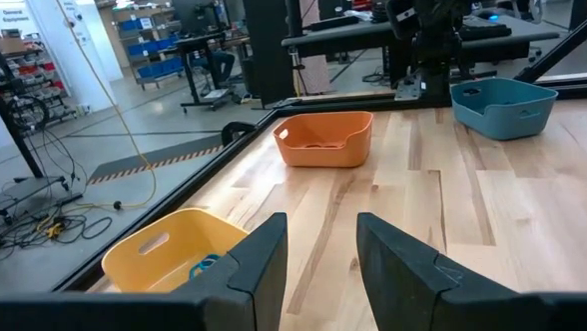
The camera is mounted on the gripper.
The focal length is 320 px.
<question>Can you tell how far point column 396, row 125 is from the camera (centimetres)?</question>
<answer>62.5 centimetres</answer>
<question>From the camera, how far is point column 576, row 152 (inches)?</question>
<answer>16.8 inches</answer>
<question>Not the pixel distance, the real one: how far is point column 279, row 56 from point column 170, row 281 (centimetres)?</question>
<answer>359.7 centimetres</answer>
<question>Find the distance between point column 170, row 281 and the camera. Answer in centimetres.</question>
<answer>33.0 centimetres</answer>
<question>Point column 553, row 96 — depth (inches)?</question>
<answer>18.4 inches</answer>
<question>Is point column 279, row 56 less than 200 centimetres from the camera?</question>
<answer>No</answer>
